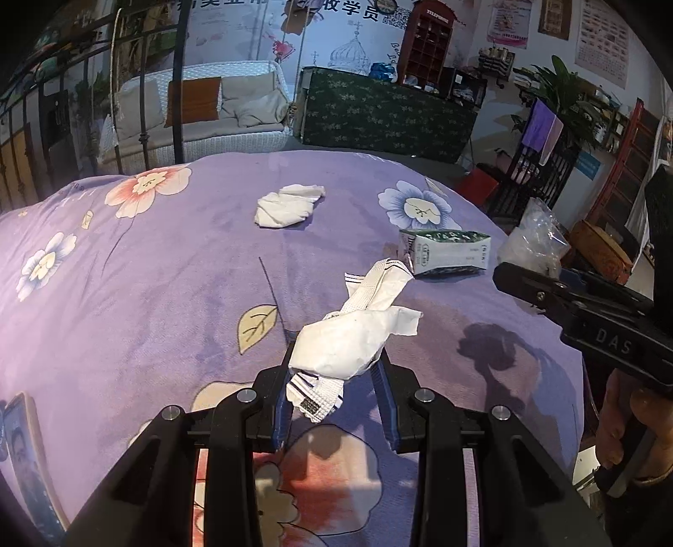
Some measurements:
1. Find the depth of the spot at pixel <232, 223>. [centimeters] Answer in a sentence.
The camera is separated from the spot at pixel <232, 223> by 28.7 centimeters.
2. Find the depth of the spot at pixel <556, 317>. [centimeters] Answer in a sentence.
The camera is separated from the spot at pixel <556, 317> by 10.9 centimeters.
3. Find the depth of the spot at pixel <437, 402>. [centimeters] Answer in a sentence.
The camera is separated from the spot at pixel <437, 402> by 7.3 centimeters.
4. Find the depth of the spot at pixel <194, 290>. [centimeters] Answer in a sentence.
The camera is separated from the spot at pixel <194, 290> by 21.2 centimeters.
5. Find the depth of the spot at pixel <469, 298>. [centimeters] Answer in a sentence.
The camera is separated from the spot at pixel <469, 298> by 26.0 centimeters.
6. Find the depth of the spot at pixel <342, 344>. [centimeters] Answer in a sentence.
The camera is separated from the spot at pixel <342, 344> by 9.5 centimeters.
